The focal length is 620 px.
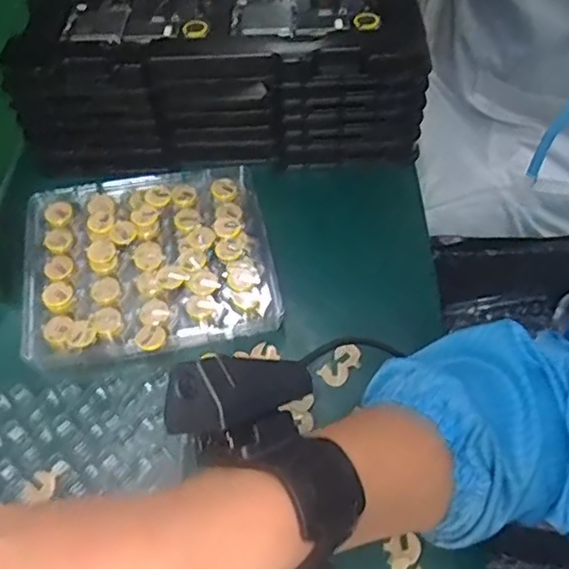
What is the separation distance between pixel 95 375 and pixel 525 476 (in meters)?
0.267

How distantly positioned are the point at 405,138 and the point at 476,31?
0.711ft

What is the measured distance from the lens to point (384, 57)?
0.459m

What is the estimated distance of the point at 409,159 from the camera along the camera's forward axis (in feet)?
1.716

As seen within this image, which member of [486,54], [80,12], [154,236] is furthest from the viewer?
[486,54]

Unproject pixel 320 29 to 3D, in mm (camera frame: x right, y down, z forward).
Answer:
(29, -207, 490)

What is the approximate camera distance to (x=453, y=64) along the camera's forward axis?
0.704 m

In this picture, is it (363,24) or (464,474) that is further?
(363,24)

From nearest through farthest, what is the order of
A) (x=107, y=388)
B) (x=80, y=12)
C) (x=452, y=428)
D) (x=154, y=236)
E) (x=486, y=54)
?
(x=452, y=428) < (x=107, y=388) < (x=154, y=236) < (x=80, y=12) < (x=486, y=54)

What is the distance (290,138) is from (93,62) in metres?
0.165

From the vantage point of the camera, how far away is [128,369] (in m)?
0.412

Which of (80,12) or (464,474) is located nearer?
(464,474)

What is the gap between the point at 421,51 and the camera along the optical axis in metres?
0.467

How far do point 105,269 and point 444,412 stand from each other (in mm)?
258

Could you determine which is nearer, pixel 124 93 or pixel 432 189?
pixel 124 93

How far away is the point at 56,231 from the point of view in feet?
1.473

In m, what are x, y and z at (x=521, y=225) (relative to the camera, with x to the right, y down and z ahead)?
(0.262, -0.066, 0.683)

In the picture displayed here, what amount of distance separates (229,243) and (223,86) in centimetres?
12.9

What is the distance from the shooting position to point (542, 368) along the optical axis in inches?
13.67

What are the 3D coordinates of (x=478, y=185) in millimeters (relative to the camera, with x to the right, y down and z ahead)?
(213, -109, 673)

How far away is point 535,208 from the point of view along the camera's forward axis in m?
0.687

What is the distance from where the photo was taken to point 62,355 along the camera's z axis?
415 mm

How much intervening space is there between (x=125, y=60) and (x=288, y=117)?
5.25 inches
